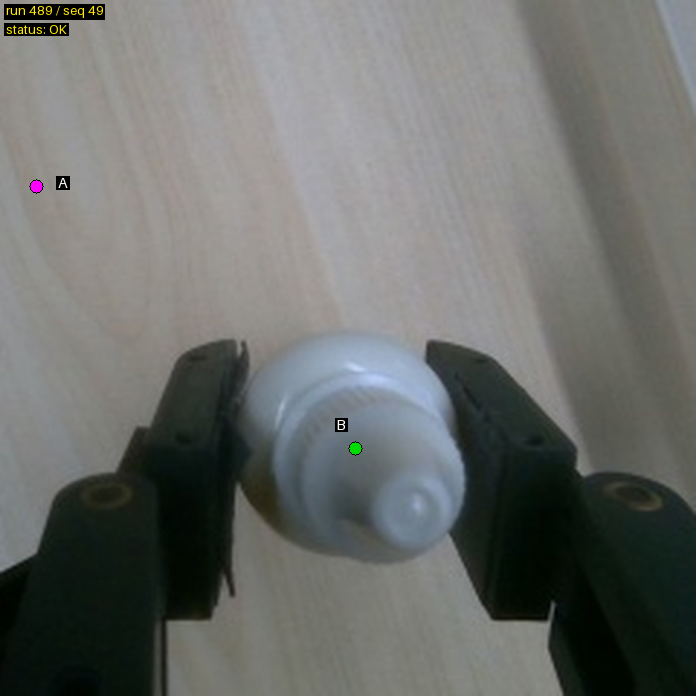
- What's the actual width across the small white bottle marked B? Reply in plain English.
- Probably around 1.1 in.
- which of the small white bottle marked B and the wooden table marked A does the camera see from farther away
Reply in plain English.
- The wooden table is further away.
